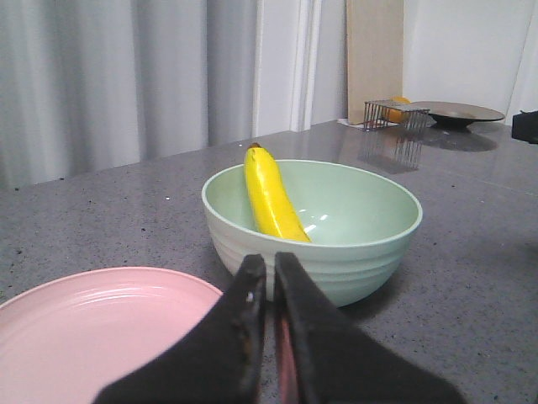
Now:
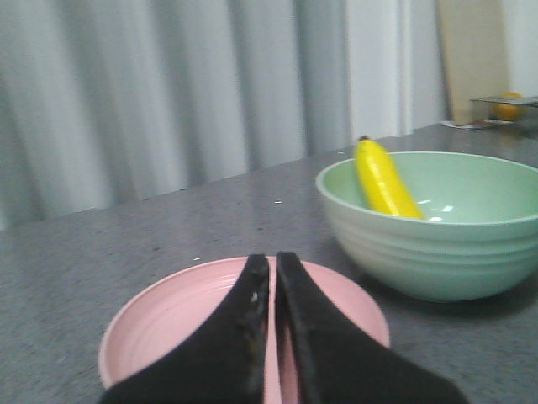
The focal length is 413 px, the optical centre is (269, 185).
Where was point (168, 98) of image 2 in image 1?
[47, 76]
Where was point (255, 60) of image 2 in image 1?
[153, 42]
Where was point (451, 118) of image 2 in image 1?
[347, 116]
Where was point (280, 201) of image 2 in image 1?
[170, 197]
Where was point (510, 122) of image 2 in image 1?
[396, 124]
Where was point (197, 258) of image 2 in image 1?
[66, 266]
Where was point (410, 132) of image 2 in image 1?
[308, 128]
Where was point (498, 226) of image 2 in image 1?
[359, 250]
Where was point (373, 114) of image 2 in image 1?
[275, 108]
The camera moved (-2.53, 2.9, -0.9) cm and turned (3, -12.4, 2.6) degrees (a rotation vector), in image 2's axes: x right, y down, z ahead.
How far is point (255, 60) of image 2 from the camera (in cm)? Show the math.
Same point in image 1: (153, 42)
Lens distortion: small
With the camera's turn undone = (153, 42) rotated by (-3, 12.4, -2.6) degrees = (241, 74)
Disparity in x = 241 - 255 = -14 px
Pixels from centre = 241 - 269 = -28 px
Depth = (focal length × move right - pixels from centre × move ahead) / disparity = (413 × (-2.53) - (-28) × (-0.9)) / (-14) = (-1044.89 - 25.2) / (-14) = -1070.09 / (-14) = 76.4 cm
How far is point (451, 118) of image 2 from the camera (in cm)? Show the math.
Same point in image 1: (347, 116)
Lens distortion: small
With the camera's turn undone = (347, 116) rotated by (-3, 12.4, -2.6) degrees = (441, 129)
Disparity in y = 129 - 118 = 11 px
Pixels from centre = 129 - 185 = -56 px
Depth = (focal length × move down - pixels from centre × move ahead) / disparity = (413 × 2.9 - (-56) × (-0.9)) / 11 = (1197.7 - 50.4) / 11 = 1147.3 / 11 = 104.3 cm
